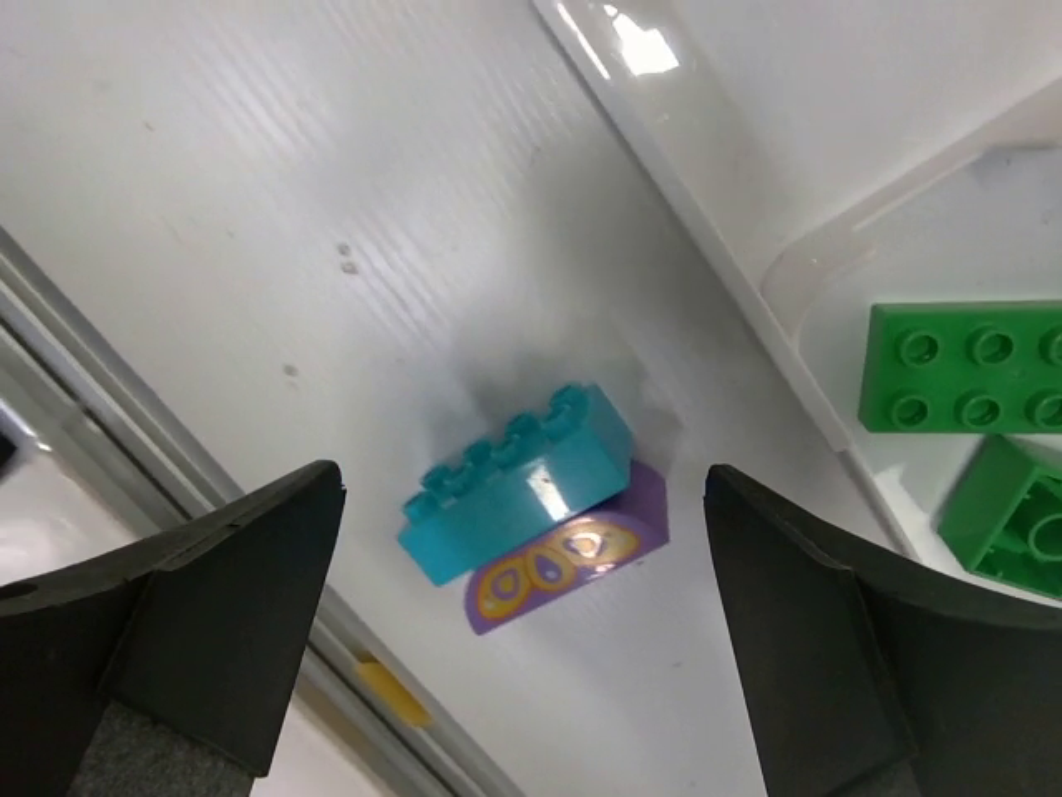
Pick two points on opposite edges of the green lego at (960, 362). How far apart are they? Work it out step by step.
True span ≈ 3.2 cm
Opposite edges: (960, 304), (960, 432)
Span in the image = 432 − 304 = 128 px
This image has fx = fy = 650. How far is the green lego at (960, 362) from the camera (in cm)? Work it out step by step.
Distance from the camera = focal length × true span ÷ span in the image = 650 × 3.2 ÷ 128 = 16.2 cm
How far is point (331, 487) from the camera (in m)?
0.144
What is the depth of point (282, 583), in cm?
11.8
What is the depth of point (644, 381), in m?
0.182
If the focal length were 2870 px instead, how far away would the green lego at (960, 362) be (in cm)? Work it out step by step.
Distance from the camera = focal length × true span ÷ span in the image = 2870 × 3.2 ÷ 128 = 71.8 cm
